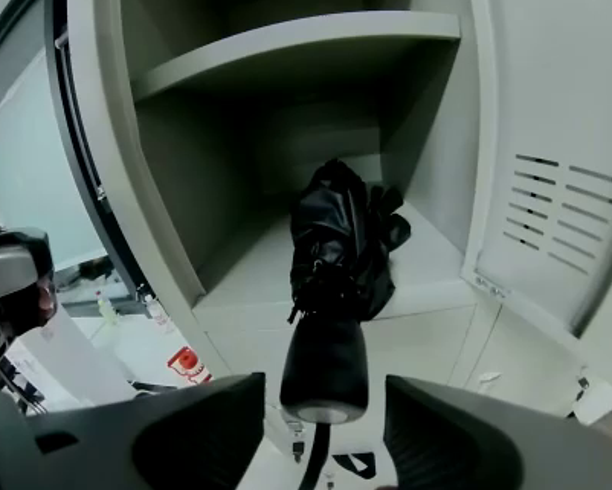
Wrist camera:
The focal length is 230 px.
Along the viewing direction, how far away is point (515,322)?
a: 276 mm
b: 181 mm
b
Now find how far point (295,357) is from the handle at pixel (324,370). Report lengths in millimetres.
15 mm
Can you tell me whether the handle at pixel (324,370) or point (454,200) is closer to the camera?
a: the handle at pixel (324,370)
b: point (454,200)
a
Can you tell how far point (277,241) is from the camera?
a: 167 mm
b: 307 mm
b
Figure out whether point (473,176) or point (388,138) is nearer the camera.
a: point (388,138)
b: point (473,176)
b
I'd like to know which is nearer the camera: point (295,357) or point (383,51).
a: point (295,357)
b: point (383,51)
a
